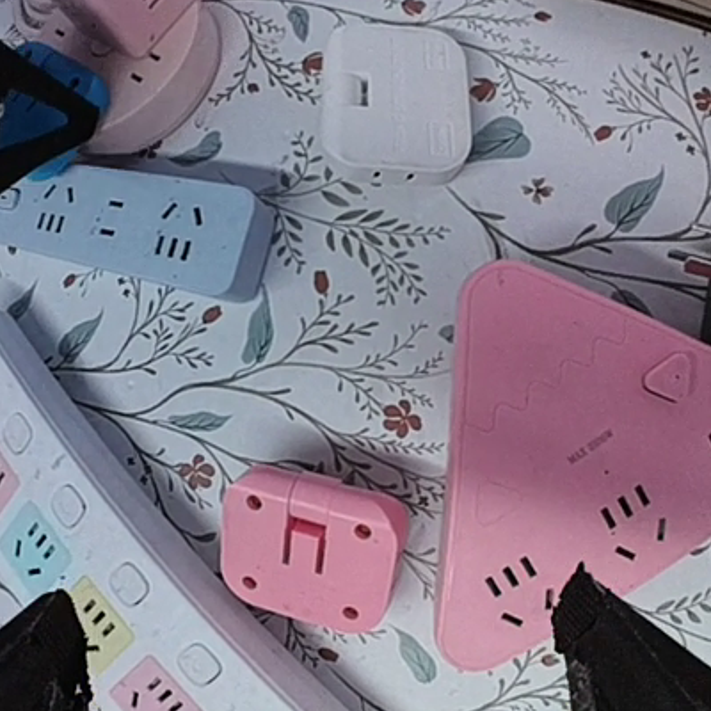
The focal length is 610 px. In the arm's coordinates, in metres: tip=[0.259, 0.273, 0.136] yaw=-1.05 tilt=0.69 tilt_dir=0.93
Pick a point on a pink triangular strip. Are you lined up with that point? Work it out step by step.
Pink triangular strip: at (612, 445)
Going straight down, the gripper lands at: (427, 515)
Error right in the image ≈ 0.064 m
Error up in the image ≈ 0.025 m
Image right, in the arm's axes = (cos(yaw), sin(yaw)) = (cos(-1.05), sin(-1.05)) = (0.498, -0.867)
Image up, in the arm's axes = (-sin(yaw), cos(yaw)) = (0.867, 0.498)
Move = error right * image right + error up * image up = 0.064 * (0.498, -0.867) + 0.025 * (0.867, 0.498) = (0.054, -0.043) m
Target = tip + move = (0.259, 0.273) + (0.054, -0.043) = (0.313, 0.230) m
Length of the move = sqrt(0.054^2 + (-0.043)^2) = 0.069 m
Lined up (within 0.02 m)? 0.069 >= 0.02, so no
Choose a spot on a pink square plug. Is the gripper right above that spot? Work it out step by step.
Pink square plug: at (317, 544)
Going straight down, the gripper lands at: (427, 515)
Error right in the image ≈ -0.034 m
Error up in the image ≈ -0.006 m
Image right, in the arm's axes = (cos(yaw), sin(yaw)) = (cos(-1.05), sin(-1.05)) = (0.498, -0.867)
Image up, in the arm's axes = (-sin(yaw), cos(yaw)) = (0.867, 0.498)
Move = error right * image right + error up * image up = -0.034 * (0.498, -0.867) + (-0.006) * (0.867, 0.498) = (-0.022, 0.026) m
Target = tip + move = (0.259, 0.273) + (-0.022, 0.026) = (0.237, 0.299) m
Length of the move = sqrt((-0.022)^2 + 0.026^2) = 0.034 m
Lined up (within 0.02 m)? 0.034 >= 0.02, so no
